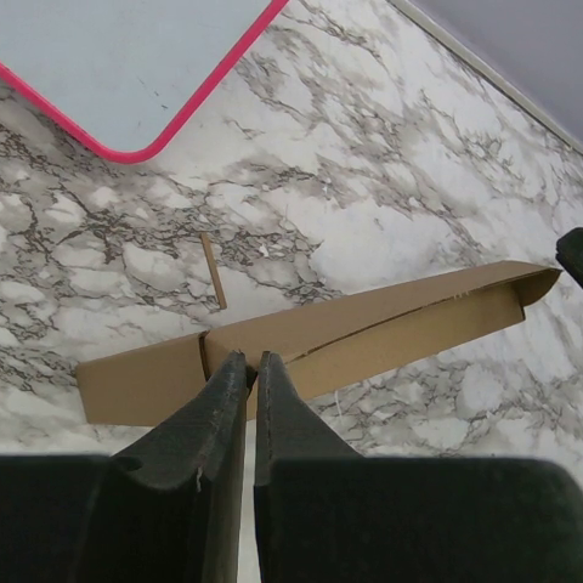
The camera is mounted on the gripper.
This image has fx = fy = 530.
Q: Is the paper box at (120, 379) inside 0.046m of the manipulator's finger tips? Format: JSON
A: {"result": false}
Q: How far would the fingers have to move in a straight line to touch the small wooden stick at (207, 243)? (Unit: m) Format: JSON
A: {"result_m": 0.192}
